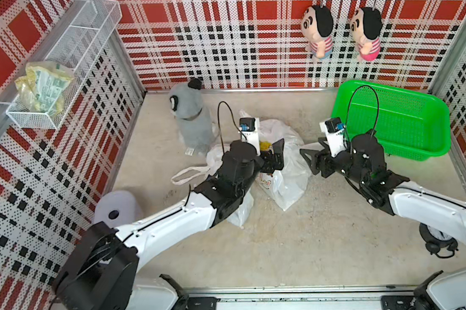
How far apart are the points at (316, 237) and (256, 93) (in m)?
0.622
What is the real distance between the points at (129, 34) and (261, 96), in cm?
52.4
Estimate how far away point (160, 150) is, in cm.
106.8
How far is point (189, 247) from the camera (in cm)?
85.3
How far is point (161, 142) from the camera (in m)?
1.082
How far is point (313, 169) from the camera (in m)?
0.779
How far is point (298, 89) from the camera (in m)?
1.292
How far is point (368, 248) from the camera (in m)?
0.852
